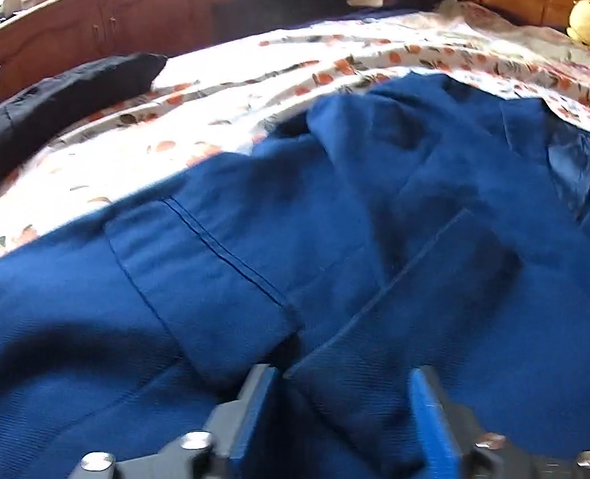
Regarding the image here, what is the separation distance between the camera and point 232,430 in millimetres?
82

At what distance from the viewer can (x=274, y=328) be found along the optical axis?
14.0 centimetres

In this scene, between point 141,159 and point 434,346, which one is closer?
point 434,346

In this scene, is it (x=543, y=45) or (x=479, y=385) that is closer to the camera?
(x=479, y=385)

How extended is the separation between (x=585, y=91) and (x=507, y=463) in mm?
672

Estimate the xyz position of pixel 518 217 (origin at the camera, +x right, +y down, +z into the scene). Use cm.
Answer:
(12.3, -1.6, 17.6)

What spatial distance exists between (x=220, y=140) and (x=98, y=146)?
0.418ft

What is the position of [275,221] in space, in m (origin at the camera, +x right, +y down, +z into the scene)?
(-0.010, -0.009, 0.187)

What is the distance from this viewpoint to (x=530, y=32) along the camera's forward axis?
986 millimetres

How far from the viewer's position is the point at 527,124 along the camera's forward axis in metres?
0.271

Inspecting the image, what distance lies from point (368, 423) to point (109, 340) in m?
0.108

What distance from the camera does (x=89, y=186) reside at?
0.245 metres

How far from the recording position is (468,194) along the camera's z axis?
0.191 m

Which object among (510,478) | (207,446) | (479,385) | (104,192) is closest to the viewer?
(510,478)

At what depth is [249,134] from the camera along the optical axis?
273mm

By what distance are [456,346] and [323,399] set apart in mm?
55

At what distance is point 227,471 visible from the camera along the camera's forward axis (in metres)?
0.070

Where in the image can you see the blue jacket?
(460, 250)
